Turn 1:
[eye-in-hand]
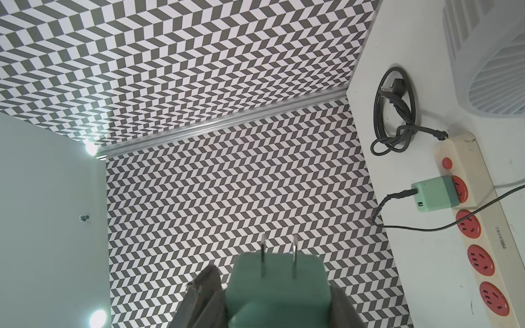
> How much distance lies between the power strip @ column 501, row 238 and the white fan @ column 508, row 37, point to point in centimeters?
25.5
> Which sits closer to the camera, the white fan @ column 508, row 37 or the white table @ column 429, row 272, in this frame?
white fan
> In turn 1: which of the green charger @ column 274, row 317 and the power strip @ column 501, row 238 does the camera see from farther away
power strip
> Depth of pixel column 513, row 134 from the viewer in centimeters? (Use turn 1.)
23.0
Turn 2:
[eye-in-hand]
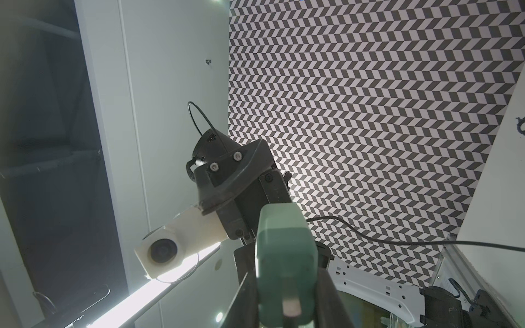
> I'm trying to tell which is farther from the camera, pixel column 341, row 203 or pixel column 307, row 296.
pixel column 341, row 203
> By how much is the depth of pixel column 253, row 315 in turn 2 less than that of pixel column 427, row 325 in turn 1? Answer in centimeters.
39.5
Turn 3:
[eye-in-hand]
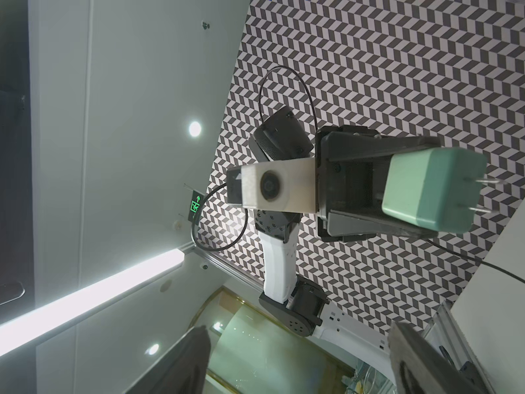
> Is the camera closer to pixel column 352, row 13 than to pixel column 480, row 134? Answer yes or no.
no
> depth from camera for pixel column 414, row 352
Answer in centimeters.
6.2
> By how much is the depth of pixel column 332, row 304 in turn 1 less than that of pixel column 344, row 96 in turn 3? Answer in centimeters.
57.3
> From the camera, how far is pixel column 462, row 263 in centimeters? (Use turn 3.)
55.1
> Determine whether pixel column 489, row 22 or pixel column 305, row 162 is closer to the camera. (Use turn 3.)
pixel column 305, row 162
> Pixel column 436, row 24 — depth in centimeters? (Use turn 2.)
47.6
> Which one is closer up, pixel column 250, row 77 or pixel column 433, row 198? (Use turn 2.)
pixel column 433, row 198
